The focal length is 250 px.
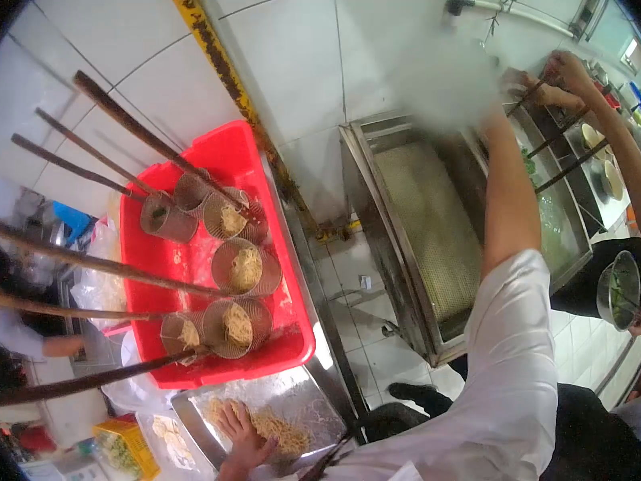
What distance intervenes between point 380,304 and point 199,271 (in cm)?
98.8

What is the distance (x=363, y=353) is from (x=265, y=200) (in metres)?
1.094

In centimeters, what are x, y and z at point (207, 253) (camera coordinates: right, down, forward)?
(-26.0, 2.9, 52.4)

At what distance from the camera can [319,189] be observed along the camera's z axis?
943 mm

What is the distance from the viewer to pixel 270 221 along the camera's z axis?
14.00 inches

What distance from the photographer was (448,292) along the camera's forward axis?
565mm

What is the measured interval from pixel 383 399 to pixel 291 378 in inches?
37.92

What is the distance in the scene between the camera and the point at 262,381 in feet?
1.466

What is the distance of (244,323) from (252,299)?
5.7cm

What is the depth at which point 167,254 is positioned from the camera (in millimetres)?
531

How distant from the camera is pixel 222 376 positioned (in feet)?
1.071

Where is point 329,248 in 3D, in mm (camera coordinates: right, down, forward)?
(46, 41, 1283)

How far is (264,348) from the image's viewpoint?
46.0 cm

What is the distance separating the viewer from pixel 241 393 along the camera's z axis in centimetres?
44.4

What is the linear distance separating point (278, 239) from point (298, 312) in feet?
0.350

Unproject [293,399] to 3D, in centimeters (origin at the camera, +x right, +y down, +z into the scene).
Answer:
(-5.8, 33.0, 43.4)

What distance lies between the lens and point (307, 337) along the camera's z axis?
1.042 feet
